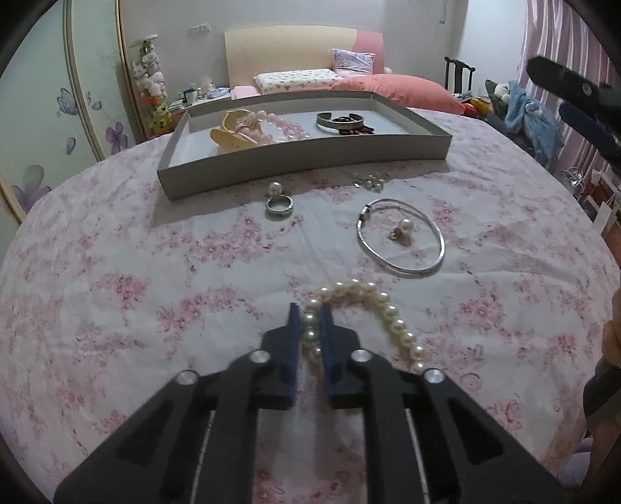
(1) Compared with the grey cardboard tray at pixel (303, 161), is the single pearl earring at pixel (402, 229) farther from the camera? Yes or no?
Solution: no
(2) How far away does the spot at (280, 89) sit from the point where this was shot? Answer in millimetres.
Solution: 1396mm
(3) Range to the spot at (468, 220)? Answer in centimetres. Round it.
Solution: 18cm
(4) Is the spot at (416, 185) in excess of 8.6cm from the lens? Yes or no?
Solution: yes
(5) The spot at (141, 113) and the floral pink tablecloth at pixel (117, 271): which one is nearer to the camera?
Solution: the floral pink tablecloth at pixel (117, 271)
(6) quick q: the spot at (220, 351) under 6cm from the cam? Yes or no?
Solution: no
